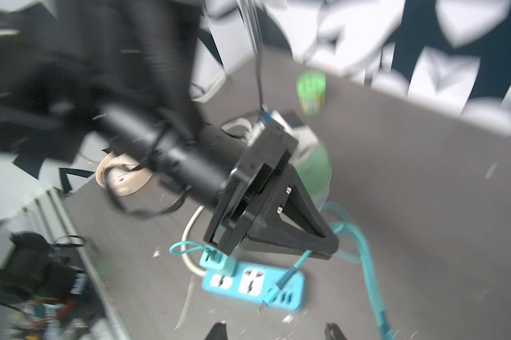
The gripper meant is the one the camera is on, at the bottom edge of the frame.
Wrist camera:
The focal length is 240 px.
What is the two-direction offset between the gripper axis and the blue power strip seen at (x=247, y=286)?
Left by 6.1 cm, down by 18.6 cm
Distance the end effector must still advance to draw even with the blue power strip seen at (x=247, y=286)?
Around 20.7 cm
